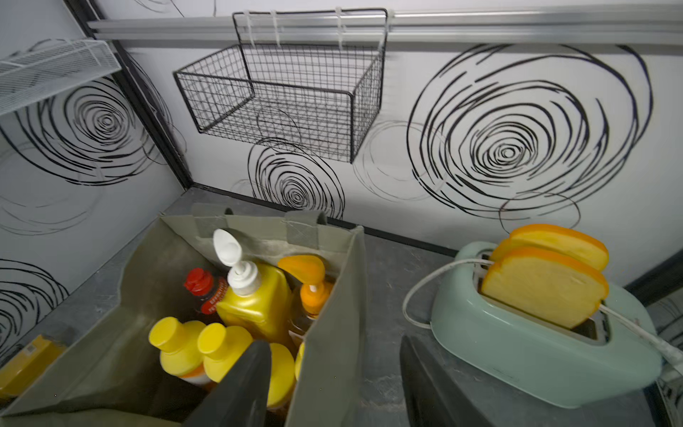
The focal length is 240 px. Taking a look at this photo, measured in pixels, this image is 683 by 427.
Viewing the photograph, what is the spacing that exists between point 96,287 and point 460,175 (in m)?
0.856

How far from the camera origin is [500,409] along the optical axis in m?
0.372

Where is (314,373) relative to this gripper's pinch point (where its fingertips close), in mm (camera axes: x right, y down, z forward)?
(-16, 71, 98)

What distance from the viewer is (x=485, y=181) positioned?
46.0cm

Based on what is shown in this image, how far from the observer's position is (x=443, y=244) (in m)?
0.598

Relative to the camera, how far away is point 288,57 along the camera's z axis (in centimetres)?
43.3

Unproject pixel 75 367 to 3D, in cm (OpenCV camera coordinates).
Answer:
(-22.3, 12.5, 20.6)

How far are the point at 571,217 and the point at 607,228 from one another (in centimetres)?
5.5

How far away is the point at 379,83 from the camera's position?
38.4 centimetres

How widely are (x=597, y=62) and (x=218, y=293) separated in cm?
56.6

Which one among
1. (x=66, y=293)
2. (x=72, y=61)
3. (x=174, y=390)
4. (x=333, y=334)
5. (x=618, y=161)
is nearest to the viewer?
(x=333, y=334)

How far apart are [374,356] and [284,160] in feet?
1.555

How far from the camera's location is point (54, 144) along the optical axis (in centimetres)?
53.9

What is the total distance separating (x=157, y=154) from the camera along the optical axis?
74.4cm

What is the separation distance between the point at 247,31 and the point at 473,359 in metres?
0.627

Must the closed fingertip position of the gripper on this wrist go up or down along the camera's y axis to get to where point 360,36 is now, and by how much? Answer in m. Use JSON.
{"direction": "up", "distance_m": 0.287}

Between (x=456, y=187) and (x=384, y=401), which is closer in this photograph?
(x=384, y=401)

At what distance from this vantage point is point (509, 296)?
12.52 inches

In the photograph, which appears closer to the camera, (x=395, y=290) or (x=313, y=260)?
(x=313, y=260)

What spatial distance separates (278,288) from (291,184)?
41.7 cm

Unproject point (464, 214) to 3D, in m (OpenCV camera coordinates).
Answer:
(0.286, 0.004, 0.523)

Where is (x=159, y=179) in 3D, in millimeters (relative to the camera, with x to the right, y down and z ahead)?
(-561, -98, 764)

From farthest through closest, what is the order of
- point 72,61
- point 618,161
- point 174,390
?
1. point 72,61
2. point 618,161
3. point 174,390

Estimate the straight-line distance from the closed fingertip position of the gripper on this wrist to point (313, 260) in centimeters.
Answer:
16.4

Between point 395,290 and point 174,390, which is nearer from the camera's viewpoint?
point 174,390

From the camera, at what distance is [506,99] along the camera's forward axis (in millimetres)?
365

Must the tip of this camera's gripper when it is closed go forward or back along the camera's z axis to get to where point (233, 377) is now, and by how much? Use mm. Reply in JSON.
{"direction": "back", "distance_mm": 23}
